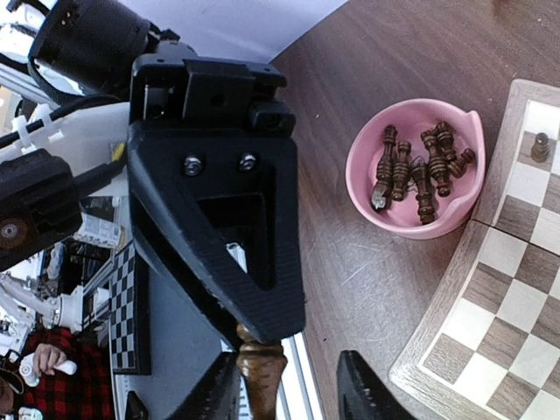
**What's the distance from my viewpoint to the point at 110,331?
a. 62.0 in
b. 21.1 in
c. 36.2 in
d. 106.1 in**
b

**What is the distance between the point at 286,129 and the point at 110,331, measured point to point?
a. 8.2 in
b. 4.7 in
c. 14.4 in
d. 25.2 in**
d

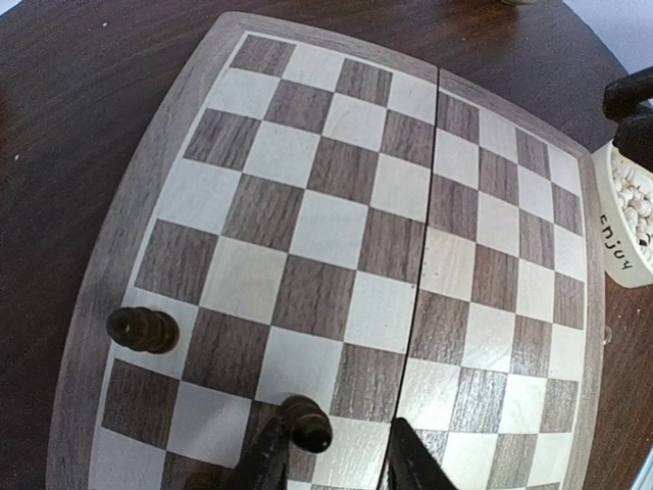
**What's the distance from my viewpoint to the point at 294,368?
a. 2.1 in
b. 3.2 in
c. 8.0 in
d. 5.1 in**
d

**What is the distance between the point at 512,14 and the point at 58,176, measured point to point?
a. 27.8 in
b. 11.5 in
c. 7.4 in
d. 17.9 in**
d

